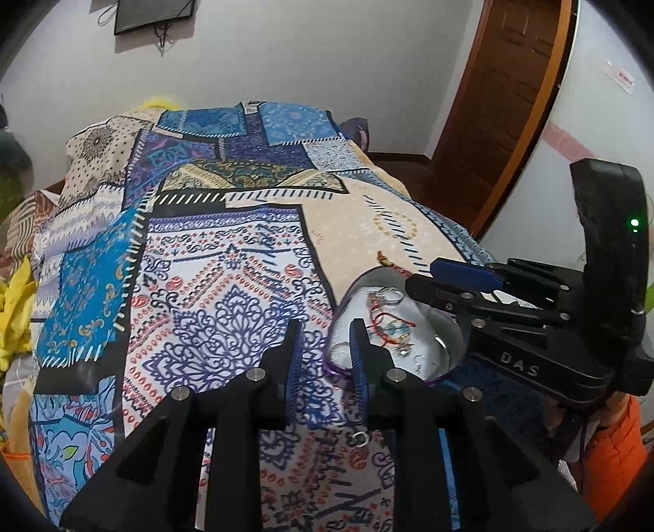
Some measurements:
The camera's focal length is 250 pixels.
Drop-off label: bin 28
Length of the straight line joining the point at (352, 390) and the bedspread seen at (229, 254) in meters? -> 0.155 m
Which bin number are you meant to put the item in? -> The item should go in bin 28.
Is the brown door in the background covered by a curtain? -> No, there is no curtain over the brown door.
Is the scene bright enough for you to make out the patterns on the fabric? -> Yes, the room is lit well enough that the fabric patterns show clearly.
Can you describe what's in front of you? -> Black gripper jaws reach over a bed with a patterned patchwork cover, where a shiny metal container holds small items that look like jewellery, with a brown door and pale walls behind.
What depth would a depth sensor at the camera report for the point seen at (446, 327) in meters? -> Roughly 0.166 m from the viewpoint.
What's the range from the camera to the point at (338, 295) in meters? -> Maybe 0.217 m.
